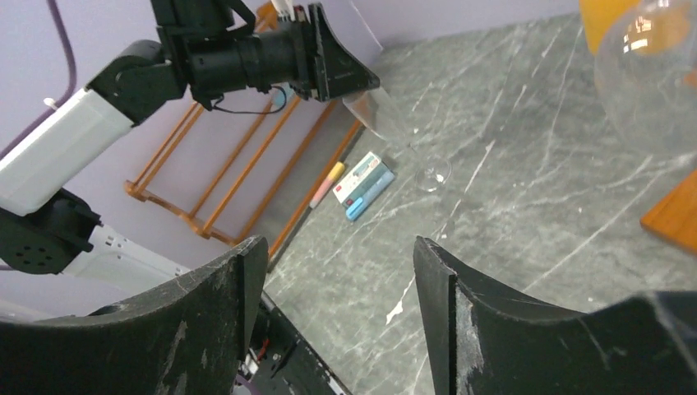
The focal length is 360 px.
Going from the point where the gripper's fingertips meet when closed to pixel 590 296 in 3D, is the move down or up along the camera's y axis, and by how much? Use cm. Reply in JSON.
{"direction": "down", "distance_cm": 8.6}

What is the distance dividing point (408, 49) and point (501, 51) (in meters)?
0.292

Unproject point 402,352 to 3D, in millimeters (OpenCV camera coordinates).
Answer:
(63, 208, 472)

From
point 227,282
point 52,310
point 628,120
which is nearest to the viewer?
point 227,282

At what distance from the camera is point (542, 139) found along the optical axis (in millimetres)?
508

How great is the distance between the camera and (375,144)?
0.776 metres

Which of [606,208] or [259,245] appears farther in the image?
[606,208]

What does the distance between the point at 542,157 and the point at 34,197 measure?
0.616 m

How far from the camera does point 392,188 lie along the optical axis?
66.0 centimetres

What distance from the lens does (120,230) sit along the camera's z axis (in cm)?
76.2

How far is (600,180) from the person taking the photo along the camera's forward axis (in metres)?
0.425

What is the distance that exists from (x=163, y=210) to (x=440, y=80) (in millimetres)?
673

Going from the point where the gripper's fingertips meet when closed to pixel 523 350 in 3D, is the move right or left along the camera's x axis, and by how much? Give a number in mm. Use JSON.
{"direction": "right", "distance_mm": 31}

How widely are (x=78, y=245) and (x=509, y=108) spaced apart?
641mm

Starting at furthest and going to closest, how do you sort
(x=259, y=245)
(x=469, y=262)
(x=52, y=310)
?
(x=52, y=310) → (x=469, y=262) → (x=259, y=245)

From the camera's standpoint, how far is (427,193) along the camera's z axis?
0.597 metres

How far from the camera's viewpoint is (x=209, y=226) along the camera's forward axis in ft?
2.420

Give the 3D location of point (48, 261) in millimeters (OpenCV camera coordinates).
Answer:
(-365, 78, 418)

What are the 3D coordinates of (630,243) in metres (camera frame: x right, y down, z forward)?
(0.289, 0.050, 0.370)

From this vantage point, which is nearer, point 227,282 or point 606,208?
point 227,282

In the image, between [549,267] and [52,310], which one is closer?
[549,267]

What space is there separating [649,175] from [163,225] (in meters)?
0.875

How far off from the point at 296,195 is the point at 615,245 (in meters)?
0.634

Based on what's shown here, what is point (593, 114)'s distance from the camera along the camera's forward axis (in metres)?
0.475

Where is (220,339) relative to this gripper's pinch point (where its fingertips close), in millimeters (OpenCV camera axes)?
(-30, 20, -54)

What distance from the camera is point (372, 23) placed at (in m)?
0.972

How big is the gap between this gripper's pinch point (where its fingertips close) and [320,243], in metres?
0.573
